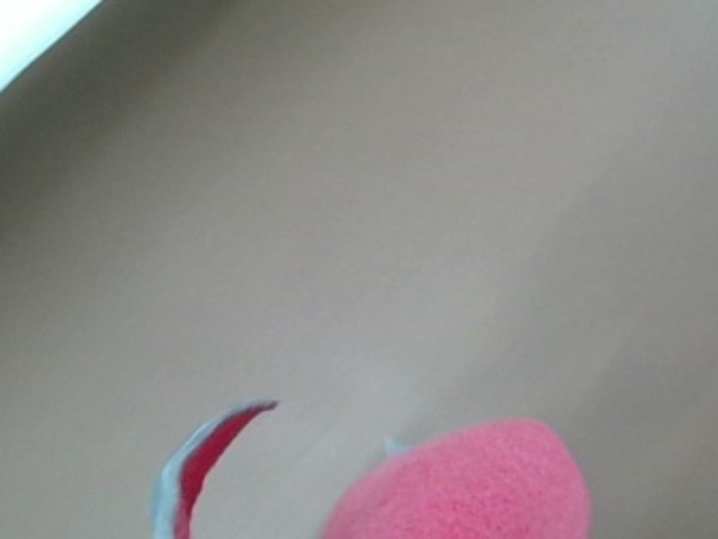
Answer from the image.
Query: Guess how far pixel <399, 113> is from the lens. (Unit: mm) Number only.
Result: 490
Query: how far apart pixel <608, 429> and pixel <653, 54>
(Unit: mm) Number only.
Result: 234
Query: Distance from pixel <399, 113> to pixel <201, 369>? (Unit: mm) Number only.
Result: 184
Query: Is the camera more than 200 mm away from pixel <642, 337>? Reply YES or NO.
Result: YES
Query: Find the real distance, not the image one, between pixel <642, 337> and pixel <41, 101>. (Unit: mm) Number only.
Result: 367
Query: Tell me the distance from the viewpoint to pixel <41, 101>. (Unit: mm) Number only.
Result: 503
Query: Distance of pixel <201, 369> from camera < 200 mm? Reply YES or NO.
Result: NO
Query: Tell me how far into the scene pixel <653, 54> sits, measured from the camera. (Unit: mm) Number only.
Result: 495
